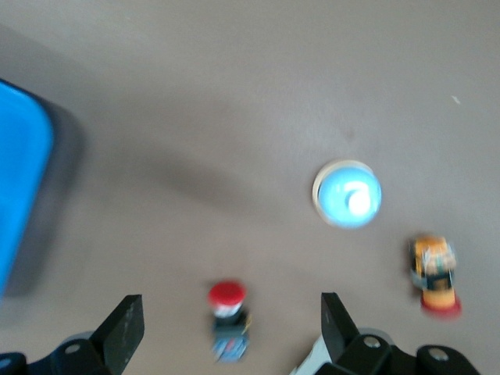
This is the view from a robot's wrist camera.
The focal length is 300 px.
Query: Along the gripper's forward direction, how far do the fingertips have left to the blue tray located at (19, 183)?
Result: roughly 112 millimeters
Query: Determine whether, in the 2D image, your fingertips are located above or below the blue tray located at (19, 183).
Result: below
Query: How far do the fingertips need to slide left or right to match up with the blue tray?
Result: left by 195 millimeters
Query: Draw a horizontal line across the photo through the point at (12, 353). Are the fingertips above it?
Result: yes
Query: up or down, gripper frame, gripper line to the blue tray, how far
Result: up by 52 millimeters
